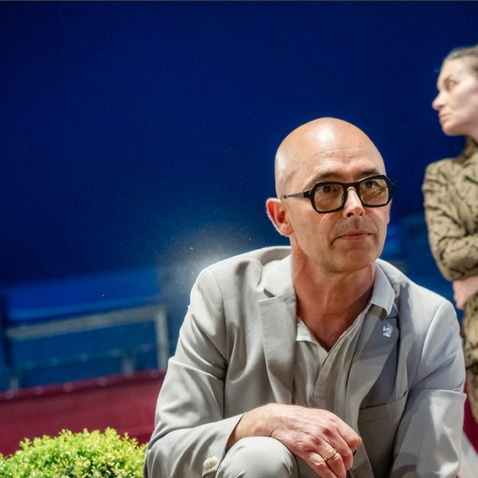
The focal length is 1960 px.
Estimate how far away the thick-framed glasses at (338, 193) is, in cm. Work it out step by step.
Edge pixels: (281, 199), (393, 187)
Physical size ≈ 17.0 cm
Size in the image = sqrt((393 - 281)^2 + (199 - 187)^2) = 113 px
Distance = focal length * physical size / size in the image = 1960 * 17.0 / 113 = 294.9 cm
